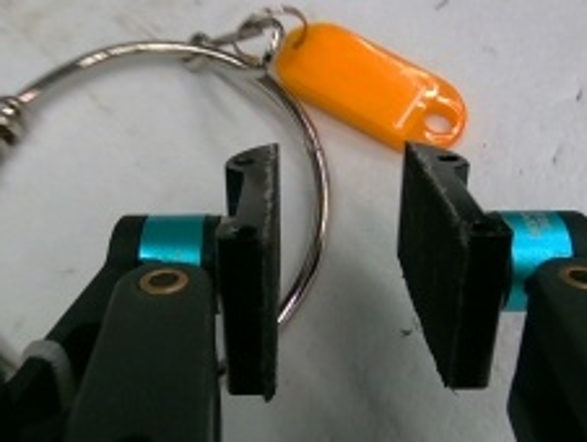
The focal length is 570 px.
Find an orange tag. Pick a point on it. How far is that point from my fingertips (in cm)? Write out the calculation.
Where the fingertips would meet: at (340, 255), depth ≈ 11.2 cm
Orange tag: at (338, 74), depth ≈ 12.9 cm
Ahead = object depth - fingertip depth = 12.9 - 11.2 = 1.7 cm
Right of the fingertips ≈ 0.1 cm
Down from the fingertips ≈ -4.1 cm
Distance = √(ahead² + right² + down²) = √(1.7² + 0.1² + (-4.1)²) = 4.4 cm
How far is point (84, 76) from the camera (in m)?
0.14
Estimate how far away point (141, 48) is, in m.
0.15
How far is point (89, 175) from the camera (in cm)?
13.1
